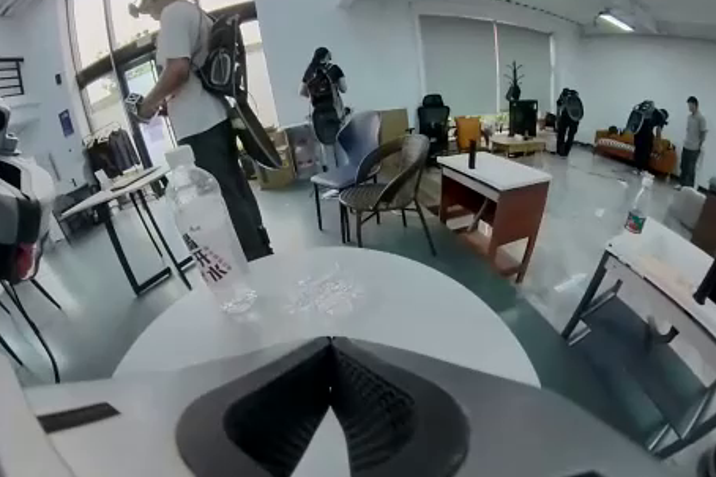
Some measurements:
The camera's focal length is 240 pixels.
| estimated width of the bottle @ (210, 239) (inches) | 2.3 |
